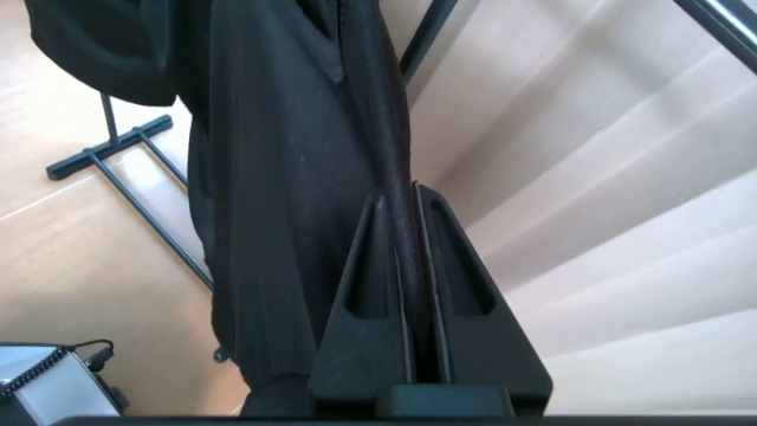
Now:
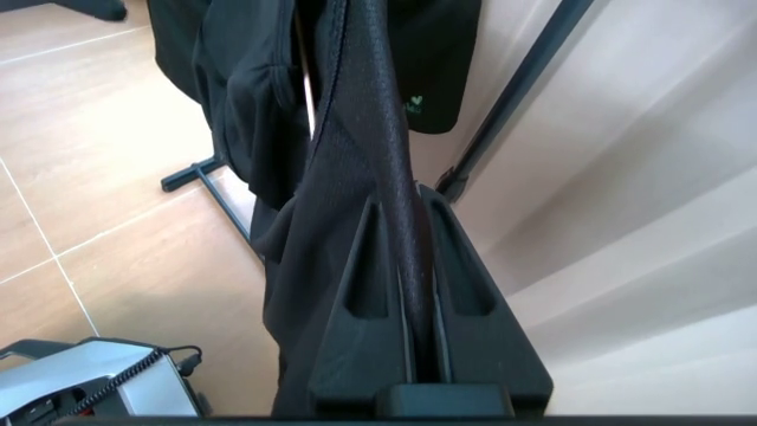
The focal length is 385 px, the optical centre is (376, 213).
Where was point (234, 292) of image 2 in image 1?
[144, 283]
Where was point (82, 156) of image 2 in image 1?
out of view
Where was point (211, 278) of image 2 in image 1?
[116, 270]
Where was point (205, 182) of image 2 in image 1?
[101, 169]
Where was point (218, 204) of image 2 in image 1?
[118, 191]
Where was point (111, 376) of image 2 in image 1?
[6, 382]
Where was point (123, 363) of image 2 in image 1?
[20, 367]
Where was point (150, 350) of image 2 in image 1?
[52, 349]
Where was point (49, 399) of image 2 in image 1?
out of view
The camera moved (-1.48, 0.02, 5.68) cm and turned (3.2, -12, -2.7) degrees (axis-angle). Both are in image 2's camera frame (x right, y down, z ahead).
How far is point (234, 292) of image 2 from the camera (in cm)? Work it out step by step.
Match in image 1: (144, 283)
Lens distortion: small
Without the rotation = (144, 283) rotated by (-3.2, 12, 2.7) degrees = (238, 289)
Shift in x = 238 - 234 = 4 px, too small to triangulate
Depth by eye ≈ 115.3 cm
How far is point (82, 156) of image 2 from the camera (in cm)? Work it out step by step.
Match in image 1: out of view, so can't triangulate
Depth by eye ≈ 123.3 cm
